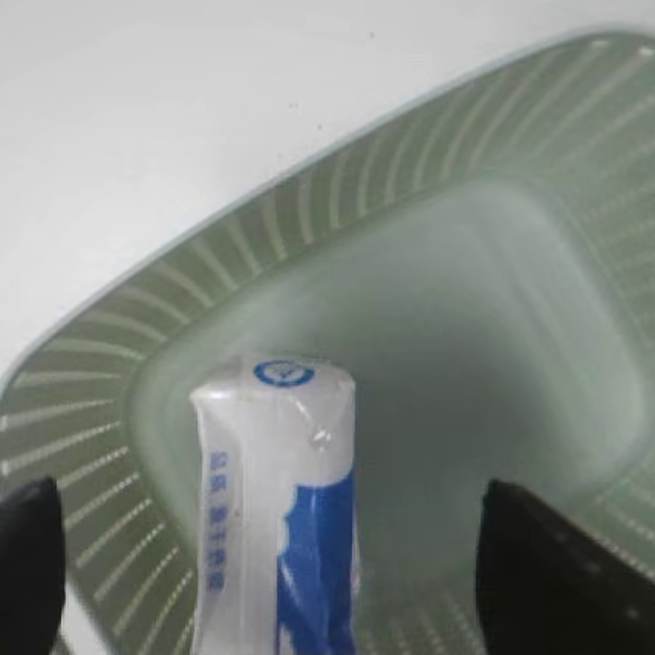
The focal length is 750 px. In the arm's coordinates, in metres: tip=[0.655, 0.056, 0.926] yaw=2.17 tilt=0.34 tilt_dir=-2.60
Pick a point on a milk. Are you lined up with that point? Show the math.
Milk: at (274, 513)
Spot straight below the gripper: (262, 476)
Offset right in the image ≈ 0.003 m
Offset up in the image ≈ -0.008 m
Image right, in the arm's axes = (cos(yaw), sin(yaw)) = (cos(2.17), sin(2.17)) = (-0.564, 0.826)
Image up, in the arm's axes = (-sin(yaw), cos(yaw)) = (-0.826, -0.564)
Move = offset right · image right + offset up · image up = 0.003 · (-0.564, 0.826) + (-0.008) · (-0.826, -0.564) = (0.005, 0.007) m
New position = tip + move = (0.655, 0.056) + (0.005, 0.007) = (0.660, 0.063) m
Length of the move = √(0.005² + 0.007²) = 0.009 m
Lined up (within 0.02 m)? 0.009 < 0.02, so yes
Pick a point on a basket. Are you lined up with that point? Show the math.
Basket: at (499, 176)
Spot straight below the gripper: (262, 476)
Offset right in the image ≈ 0.085 m
Offset up in the image ≈ 0.087 m
Image right, in the arm's axes = (cos(yaw), sin(yaw)) = (cos(2.17), sin(2.17)) = (-0.564, 0.826)
Image up, in the arm's axes = (-sin(yaw), cos(yaw)) = (-0.826, -0.564)
Move = offset right · image right + offset up · image up = 0.085 · (-0.564, 0.826) + 0.087 · (-0.826, -0.564) = (-0.120, 0.021) m
New position = tip + move = (0.655, 0.056) + (-0.120, 0.021) = (0.535, 0.077) m
Length of the move = √((-0.120)² + 0.021²) = 0.122 m
Lined up (within 0.02 m)? 0.122 ≥ 0.02, so no
